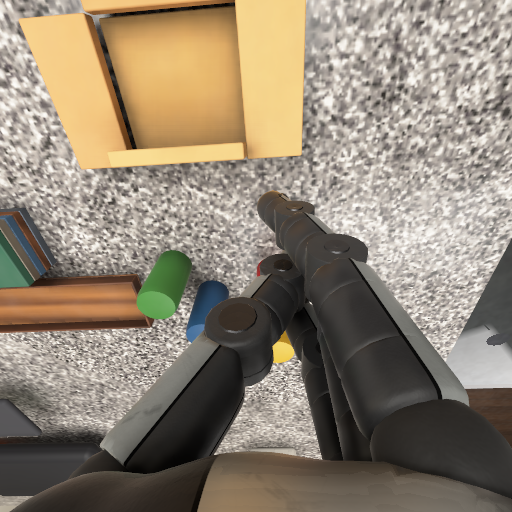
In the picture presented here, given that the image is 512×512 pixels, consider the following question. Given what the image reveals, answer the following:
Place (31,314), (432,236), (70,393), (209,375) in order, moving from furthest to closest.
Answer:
1. (70,393)
2. (31,314)
3. (432,236)
4. (209,375)

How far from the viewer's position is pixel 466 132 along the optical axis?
299 millimetres

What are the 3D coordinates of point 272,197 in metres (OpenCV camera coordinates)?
(0.007, -0.026, 0.119)

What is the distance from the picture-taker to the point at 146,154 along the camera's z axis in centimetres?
24.9

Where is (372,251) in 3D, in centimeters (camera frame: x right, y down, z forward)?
(17.2, -0.7, 38.8)

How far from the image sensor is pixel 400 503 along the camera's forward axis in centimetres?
2.8

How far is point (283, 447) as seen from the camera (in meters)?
0.748

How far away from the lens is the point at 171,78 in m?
0.270

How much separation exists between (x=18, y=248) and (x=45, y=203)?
2.64 inches

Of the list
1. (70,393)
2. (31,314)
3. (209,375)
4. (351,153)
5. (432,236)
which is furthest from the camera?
(70,393)

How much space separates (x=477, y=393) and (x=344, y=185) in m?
3.190

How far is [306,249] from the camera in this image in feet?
0.257

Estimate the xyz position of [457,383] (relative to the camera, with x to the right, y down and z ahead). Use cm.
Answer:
(3.3, 2.1, 4.3)

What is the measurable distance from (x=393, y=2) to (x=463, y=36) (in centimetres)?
7.8

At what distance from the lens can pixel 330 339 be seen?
5.9 cm

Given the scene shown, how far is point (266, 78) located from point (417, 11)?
15.1 cm

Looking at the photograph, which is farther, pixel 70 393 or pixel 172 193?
pixel 70 393

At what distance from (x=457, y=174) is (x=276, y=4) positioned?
27.7 centimetres

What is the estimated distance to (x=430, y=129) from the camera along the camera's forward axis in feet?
0.978

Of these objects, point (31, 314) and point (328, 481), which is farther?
point (31, 314)

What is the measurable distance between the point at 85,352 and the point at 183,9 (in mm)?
577

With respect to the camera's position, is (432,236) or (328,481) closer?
(328,481)

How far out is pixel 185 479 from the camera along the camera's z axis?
33 mm
